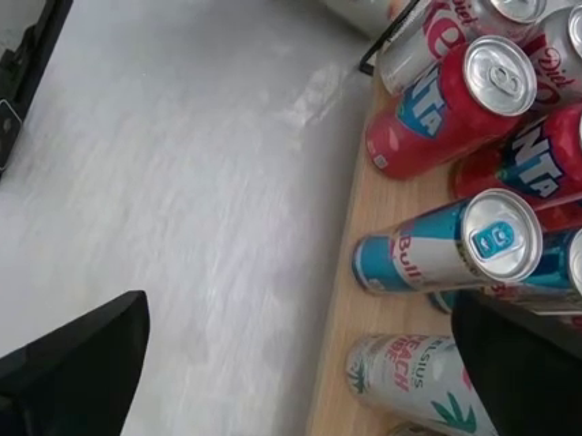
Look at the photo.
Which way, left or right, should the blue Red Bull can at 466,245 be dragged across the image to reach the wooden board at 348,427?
Left

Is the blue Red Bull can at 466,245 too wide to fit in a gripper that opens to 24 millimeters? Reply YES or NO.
YES

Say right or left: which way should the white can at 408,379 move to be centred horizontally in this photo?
Left

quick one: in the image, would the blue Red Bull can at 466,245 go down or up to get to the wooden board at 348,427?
Down

